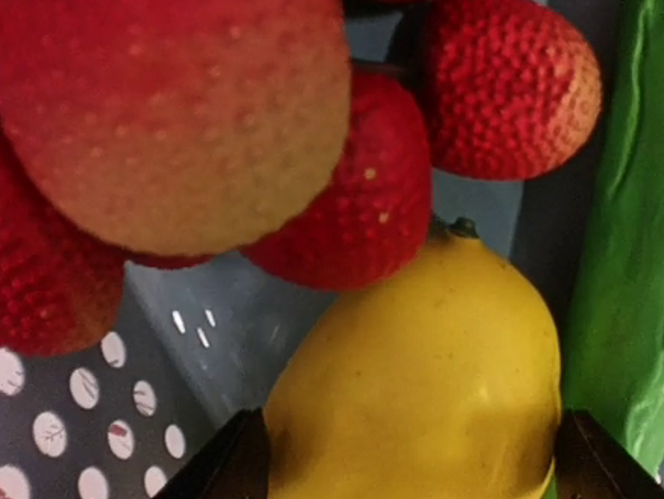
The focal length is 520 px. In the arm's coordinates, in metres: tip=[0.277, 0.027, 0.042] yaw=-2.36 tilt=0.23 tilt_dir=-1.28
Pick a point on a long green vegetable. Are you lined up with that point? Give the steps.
Long green vegetable: pixel (655, 279)
Where the gripper would land: (412, 436)
Error right in the image ~ 0.044 m
Error up in the image ~ 0.033 m
Image right, in the arm's axes = (cos(yaw), sin(yaw)) = (cos(-2.36), sin(-2.36)) = (-0.710, -0.704)
Image up, in the arm's axes = (-sin(yaw), cos(yaw)) = (0.704, -0.710)
Move = error right * image right + error up * image up = 0.044 * (-0.710, -0.704) + 0.033 * (0.704, -0.710) = (-0.008, -0.054) m
New position = tip + move = (0.277, 0.027) + (-0.008, -0.054) = (0.269, -0.027) m
Distance to move = sqrt((-0.008)**2 + (-0.054)**2) = 0.055 m
Lined up (within 0.02 m)? 0.055 >= 0.02, so no
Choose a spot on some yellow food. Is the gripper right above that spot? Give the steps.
Yellow food: pixel (413, 408)
Where the gripper would land: (412, 436)
Error right in the image ~ -0.001 m
Error up in the image ~ 0.018 m
Image right, in the arm's axes = (cos(yaw), sin(yaw)) = (cos(-2.36), sin(-2.36)) = (-0.710, -0.704)
Image up, in the arm's axes = (-sin(yaw), cos(yaw)) = (0.704, -0.710)
Move = error right * image right + error up * image up = -0.001 * (-0.710, -0.704) + 0.018 * (0.704, -0.710) = (0.013, -0.012) m
New position = tip + move = (0.277, 0.027) + (0.013, -0.012) = (0.290, 0.015) m
Distance to move = sqrt(0.013**2 + (-0.012)**2) = 0.018 m
Lined up (within 0.02 m)? 0.018 < 0.02, so yes
